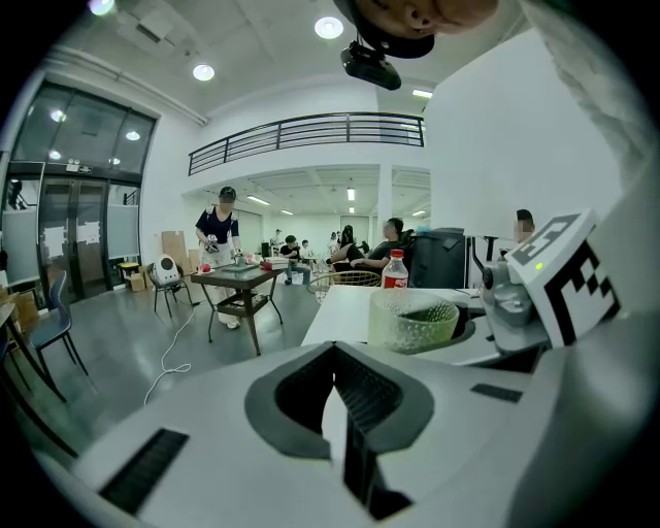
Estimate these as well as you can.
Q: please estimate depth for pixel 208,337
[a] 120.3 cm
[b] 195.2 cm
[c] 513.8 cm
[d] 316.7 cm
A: a
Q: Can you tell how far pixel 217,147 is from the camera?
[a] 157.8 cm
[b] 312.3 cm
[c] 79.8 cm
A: b
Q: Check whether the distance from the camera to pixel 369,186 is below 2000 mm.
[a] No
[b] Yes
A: a
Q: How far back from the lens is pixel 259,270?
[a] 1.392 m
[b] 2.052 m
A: a
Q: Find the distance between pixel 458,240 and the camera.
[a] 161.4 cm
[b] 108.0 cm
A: b
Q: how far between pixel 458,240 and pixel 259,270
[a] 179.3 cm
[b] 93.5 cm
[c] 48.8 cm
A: a
